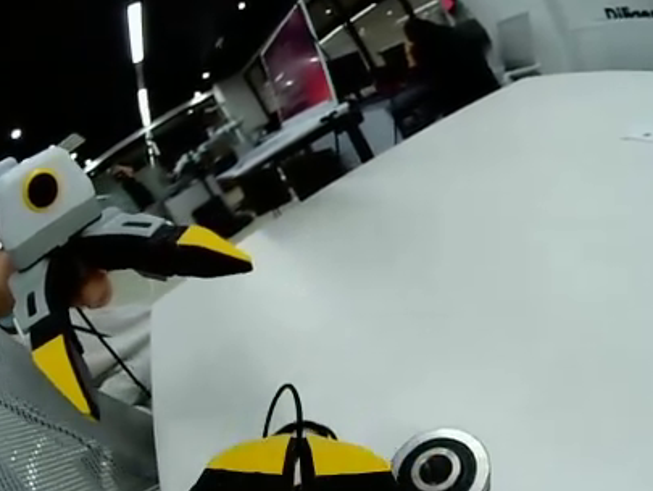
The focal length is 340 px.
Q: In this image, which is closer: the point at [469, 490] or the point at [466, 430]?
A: The point at [469, 490]
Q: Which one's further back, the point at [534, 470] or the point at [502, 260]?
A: The point at [502, 260]
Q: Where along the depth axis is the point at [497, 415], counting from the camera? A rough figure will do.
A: Approx. 5 inches
